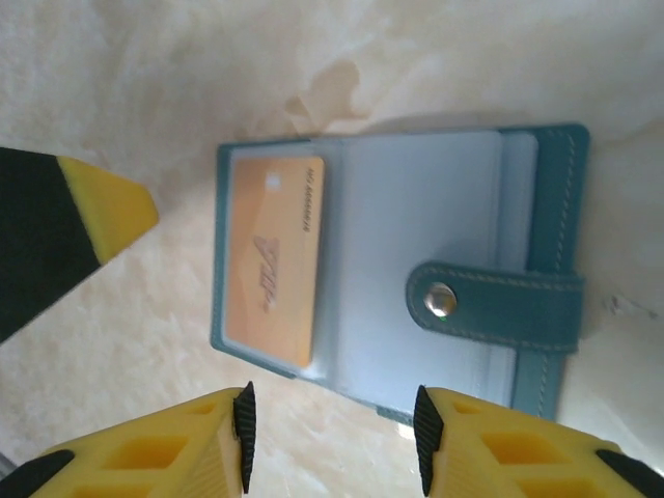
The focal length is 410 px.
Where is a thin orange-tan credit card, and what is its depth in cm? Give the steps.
Pixel: (275, 206)
Opposite edges: (265, 352), (278, 158)
Apparent size = sqrt((278 - 265)**2 + (352 - 158)**2) = 194 px
True size ~ 8.5 cm
Distance from the camera = focal length * true size / apparent size = 410 * 8.5 / 194 = 18.0 cm
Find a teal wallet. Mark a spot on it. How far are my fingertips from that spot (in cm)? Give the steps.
Where the fingertips would meet: pixel (334, 407), depth ~ 9.3 cm
Teal wallet: pixel (448, 287), depth ~ 11.9 cm
Ahead = object depth - fingertip depth = 11.9 - 9.3 = 2.6 cm
Right of the fingertips ~ 3.3 cm
Down from the fingertips ~ -2.5 cm
Distance = sqrt(ahead**2 + right**2 + down**2) = sqrt(2.6**2 + 3.3**2 + (-2.5)**2) = 4.9 cm
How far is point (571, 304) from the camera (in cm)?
10.7
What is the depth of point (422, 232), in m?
0.137
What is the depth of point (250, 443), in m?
0.092
